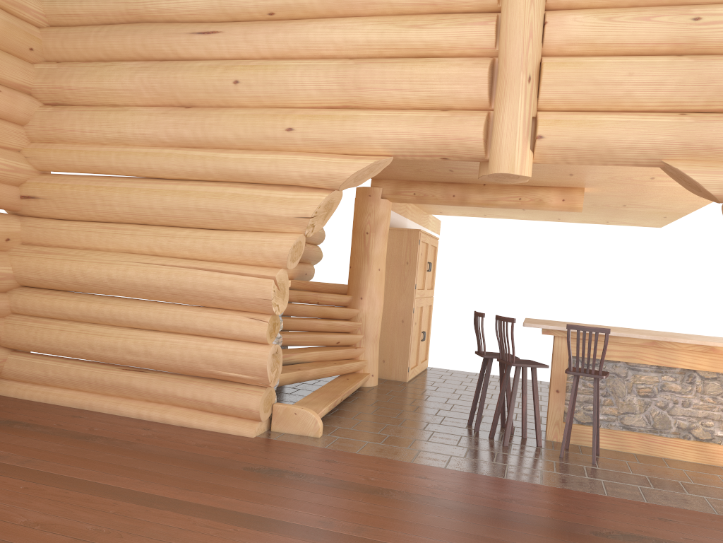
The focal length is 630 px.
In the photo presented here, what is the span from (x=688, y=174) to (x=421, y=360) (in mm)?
6645

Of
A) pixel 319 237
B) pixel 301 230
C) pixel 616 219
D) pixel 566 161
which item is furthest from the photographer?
pixel 616 219

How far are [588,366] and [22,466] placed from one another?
4.99 m

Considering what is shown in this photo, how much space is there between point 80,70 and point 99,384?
333 centimetres

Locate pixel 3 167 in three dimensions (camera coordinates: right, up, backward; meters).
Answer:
(-3.74, 1.09, -6.54)

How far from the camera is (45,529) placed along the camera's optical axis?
366 centimetres

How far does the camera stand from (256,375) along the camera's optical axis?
19.7ft

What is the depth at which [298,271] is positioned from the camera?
9.75m

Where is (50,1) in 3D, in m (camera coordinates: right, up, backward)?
(-3.38, 2.94, -6.81)

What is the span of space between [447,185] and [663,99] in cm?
397

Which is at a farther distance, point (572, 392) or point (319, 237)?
point (319, 237)

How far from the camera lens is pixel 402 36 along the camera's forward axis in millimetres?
5746

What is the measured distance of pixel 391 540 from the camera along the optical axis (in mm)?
3920

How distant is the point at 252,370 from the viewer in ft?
19.6

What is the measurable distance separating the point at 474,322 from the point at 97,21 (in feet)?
17.5

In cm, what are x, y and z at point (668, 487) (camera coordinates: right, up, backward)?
(270, -190, -551)

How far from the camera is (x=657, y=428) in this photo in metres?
6.59

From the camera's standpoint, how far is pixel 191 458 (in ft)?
17.0

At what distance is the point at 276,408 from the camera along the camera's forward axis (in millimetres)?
6235

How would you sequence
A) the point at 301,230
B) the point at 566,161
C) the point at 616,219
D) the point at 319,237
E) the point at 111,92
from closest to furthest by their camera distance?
1. the point at 566,161
2. the point at 301,230
3. the point at 111,92
4. the point at 319,237
5. the point at 616,219

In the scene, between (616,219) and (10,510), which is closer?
(10,510)

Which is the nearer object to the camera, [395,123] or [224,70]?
[395,123]

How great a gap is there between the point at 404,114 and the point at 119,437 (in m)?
3.87
